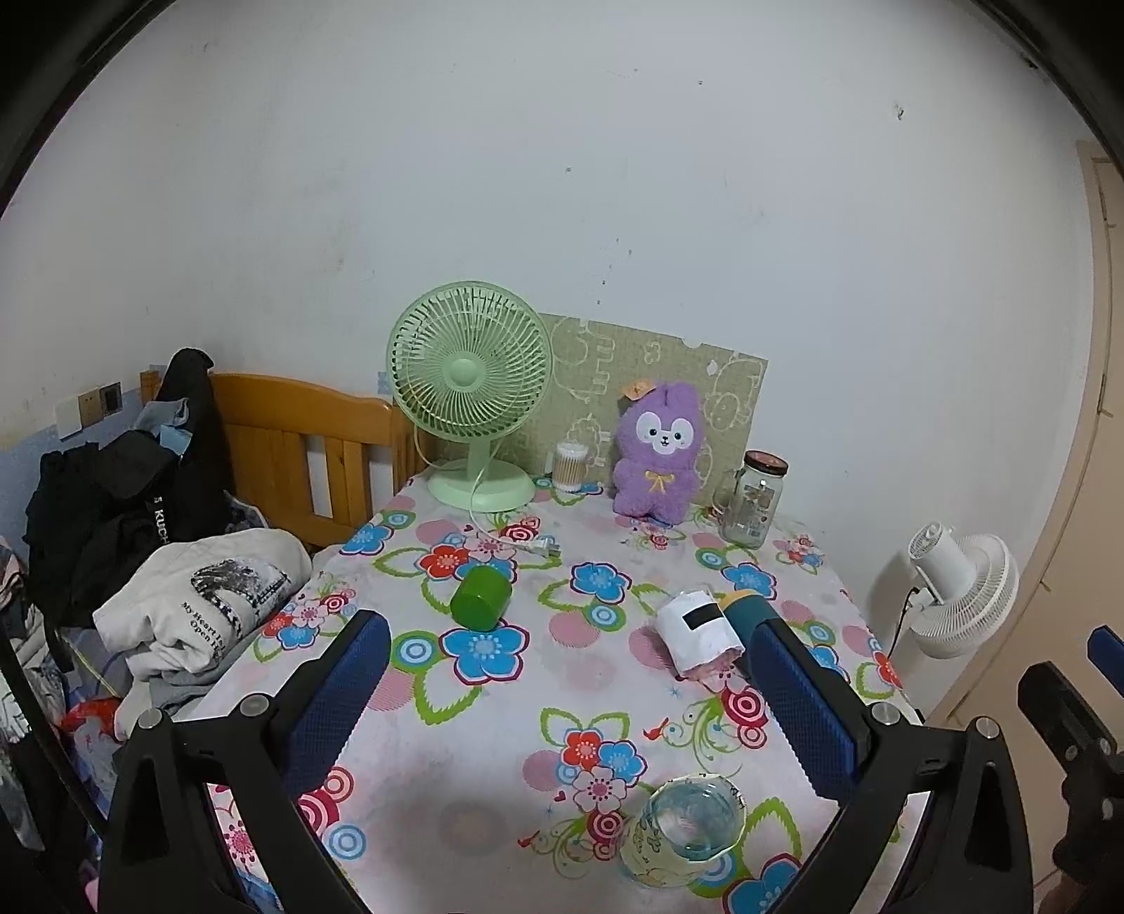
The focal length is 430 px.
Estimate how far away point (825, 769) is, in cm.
6.2
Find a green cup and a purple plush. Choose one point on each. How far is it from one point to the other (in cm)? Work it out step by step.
Green cup: pixel (478, 597), depth: about 39.5 cm
Purple plush: pixel (657, 448), depth: about 65.5 cm
Gap across the image: about 27.7 cm
Depth gap = 65.5 - 39.5 = 26.0 cm
Total distance = sqrt(gap across the image^2 + depth gap^2) = sqrt(27.7^2 + 26.0^2) = 38.0 cm
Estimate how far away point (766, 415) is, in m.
0.71
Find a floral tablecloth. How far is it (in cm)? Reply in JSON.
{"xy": [490, 761], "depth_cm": 28.1}
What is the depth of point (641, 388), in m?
0.68
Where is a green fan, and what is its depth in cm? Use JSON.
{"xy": [470, 392], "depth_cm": 52.1}
